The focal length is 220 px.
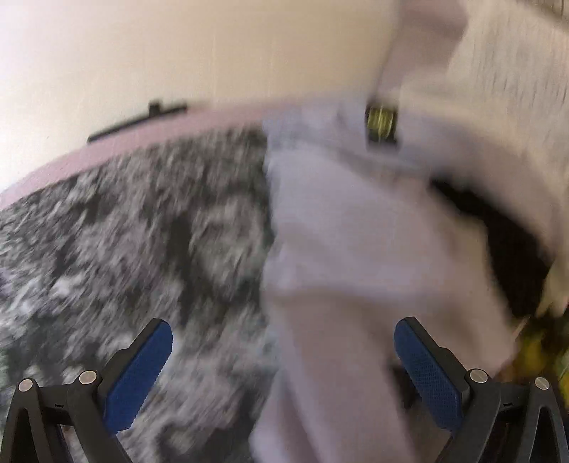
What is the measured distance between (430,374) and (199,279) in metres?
0.311

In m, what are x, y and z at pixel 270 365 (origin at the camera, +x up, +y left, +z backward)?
(-0.162, 0.016, -0.250)

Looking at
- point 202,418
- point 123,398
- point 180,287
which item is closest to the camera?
point 123,398

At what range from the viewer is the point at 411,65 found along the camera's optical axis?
513 mm

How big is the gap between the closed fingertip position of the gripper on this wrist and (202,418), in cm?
22.7

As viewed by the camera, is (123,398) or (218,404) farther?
(218,404)

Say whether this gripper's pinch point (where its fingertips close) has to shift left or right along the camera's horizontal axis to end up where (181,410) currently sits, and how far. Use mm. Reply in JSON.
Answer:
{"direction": "left", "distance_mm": 131}

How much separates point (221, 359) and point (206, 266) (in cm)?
14.1

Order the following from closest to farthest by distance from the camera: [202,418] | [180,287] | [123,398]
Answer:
[123,398] < [202,418] < [180,287]

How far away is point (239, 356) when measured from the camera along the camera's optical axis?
0.833 ft

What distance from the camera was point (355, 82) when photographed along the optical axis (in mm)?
674

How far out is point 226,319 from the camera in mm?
283

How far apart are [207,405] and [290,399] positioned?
4.09 inches

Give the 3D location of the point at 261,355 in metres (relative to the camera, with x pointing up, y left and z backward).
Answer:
(-0.151, 0.028, -0.258)

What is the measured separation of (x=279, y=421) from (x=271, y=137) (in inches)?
23.50

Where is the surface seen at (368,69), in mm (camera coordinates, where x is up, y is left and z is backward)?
(633, -323, -634)

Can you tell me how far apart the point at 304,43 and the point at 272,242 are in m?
0.654

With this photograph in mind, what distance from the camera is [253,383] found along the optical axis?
234 millimetres

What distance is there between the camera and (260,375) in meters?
0.241

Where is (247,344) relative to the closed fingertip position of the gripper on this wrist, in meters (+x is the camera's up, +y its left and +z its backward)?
(-0.105, 0.046, -0.134)

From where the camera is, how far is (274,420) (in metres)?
0.205

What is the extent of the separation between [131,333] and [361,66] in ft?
3.280

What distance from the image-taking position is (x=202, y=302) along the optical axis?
29.5 cm

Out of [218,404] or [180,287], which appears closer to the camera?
[218,404]

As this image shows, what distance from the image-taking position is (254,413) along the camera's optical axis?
0.687 ft

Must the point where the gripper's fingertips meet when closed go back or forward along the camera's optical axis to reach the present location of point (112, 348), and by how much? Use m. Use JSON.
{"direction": "forward", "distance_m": 0.104}
